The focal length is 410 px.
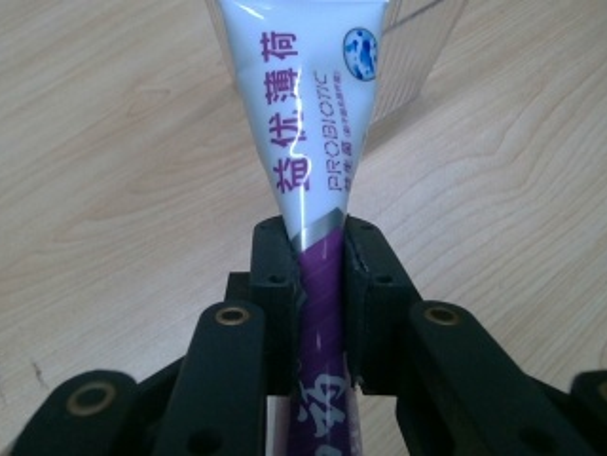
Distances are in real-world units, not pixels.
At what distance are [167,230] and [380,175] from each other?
13.0 centimetres

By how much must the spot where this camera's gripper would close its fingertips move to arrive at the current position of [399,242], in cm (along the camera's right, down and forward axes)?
(5.3, 0.1, 12.4)

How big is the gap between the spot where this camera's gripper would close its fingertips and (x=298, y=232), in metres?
0.021

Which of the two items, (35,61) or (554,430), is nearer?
(554,430)

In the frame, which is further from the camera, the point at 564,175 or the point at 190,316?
the point at 564,175

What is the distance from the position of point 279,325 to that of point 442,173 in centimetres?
20.0

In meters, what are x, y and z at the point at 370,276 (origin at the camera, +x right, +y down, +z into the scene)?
(0.013, 0.009, 0.080)

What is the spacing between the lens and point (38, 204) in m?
0.241

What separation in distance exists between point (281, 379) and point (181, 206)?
0.591 feet

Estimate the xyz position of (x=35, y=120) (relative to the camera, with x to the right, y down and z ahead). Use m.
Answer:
(-0.179, -0.072, 0.260)

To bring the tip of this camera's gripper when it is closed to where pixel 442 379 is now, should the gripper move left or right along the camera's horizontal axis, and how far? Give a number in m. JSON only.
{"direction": "right", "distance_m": 0.019}

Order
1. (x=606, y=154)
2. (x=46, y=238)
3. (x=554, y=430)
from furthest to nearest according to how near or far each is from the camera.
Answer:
(x=606, y=154), (x=46, y=238), (x=554, y=430)

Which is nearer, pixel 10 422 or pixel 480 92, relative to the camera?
pixel 10 422

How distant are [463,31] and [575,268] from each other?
0.554 ft

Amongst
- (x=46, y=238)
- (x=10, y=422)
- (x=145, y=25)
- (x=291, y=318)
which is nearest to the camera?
(x=291, y=318)

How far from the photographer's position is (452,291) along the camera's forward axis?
0.750ft

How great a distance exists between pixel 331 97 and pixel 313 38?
0.014 metres

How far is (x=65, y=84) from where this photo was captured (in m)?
0.270

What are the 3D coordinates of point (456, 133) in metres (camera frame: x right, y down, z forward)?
(0.093, -0.058, 0.261)

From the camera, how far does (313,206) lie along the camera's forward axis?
94 millimetres

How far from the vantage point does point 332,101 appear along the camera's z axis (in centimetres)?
9.6

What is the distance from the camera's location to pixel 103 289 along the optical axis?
225 mm

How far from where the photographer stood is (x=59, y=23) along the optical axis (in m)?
0.288

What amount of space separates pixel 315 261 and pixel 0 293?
221 mm

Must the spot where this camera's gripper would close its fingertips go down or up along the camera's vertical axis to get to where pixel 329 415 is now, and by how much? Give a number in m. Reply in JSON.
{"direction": "down", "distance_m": 0.032}

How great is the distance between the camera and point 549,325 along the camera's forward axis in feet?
0.734

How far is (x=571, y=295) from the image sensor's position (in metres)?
0.230
